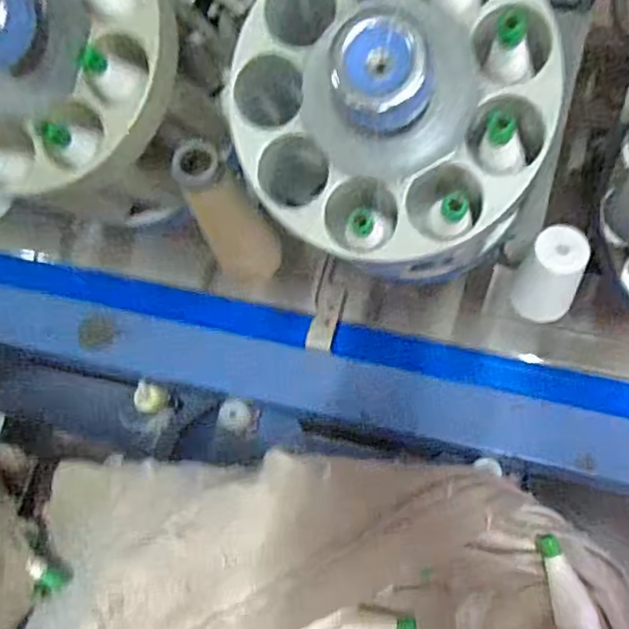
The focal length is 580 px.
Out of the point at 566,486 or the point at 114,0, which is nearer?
the point at 114,0

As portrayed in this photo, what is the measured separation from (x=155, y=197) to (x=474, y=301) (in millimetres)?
566

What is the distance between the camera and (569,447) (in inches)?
32.88

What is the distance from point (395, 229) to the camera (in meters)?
0.453

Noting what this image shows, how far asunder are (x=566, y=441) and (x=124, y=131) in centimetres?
71.1

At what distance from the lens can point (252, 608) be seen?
18.05 inches

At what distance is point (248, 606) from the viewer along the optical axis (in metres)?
0.458

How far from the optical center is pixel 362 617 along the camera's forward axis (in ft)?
1.741

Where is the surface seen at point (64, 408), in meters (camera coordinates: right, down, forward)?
(-0.462, 0.182, 1.151)

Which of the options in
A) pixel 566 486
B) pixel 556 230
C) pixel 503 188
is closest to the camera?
pixel 503 188

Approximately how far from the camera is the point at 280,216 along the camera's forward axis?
18.65 inches

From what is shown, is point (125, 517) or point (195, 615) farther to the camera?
point (125, 517)

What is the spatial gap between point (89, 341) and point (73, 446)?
0.290m

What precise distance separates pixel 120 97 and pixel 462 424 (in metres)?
0.661

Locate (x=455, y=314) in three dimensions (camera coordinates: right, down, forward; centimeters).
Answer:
(24.8, 0.2, 100.2)

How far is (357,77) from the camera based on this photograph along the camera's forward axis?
417mm

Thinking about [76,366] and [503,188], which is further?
[76,366]

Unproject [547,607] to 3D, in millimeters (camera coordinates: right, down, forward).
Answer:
(230, 290, 523)

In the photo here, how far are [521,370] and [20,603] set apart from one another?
0.795 m

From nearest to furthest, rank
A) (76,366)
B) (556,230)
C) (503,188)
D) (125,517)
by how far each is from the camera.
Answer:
1. (503,188)
2. (556,230)
3. (125,517)
4. (76,366)

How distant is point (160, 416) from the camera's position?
1.080 m

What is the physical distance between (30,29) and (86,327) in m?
0.595

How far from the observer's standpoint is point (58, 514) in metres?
0.662
